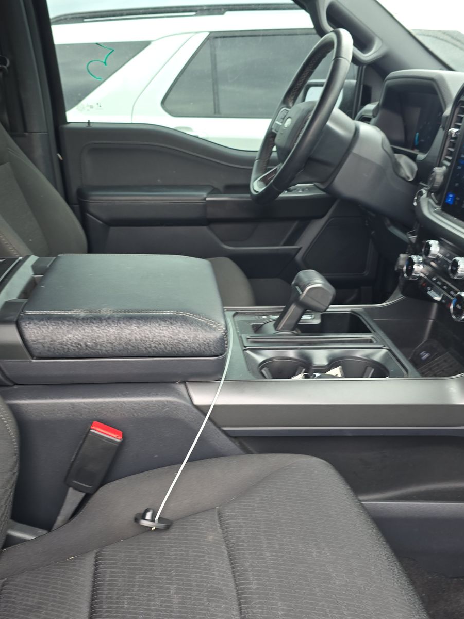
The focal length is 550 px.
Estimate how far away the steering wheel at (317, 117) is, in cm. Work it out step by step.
Endpoints: (344, 30), (259, 202)
Physical span ≈ 41.7 cm
Apparent span = √((344 − 259)² + (202 − 30)²) = 192 px
Depth = focal length × physical span ÷ apparent span = 550 × 41.7 ÷ 192 = 119.5 cm
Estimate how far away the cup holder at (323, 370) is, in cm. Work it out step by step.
Endpoints: (257, 370), (405, 371)
Physical span ≈ 23.3 cm
Apparent span = √((405 − 257)² + (371 − 370)²) = 148 px
Depth = focal length × physical span ÷ apparent span = 550 × 23.3 ÷ 148 = 86.6 cm
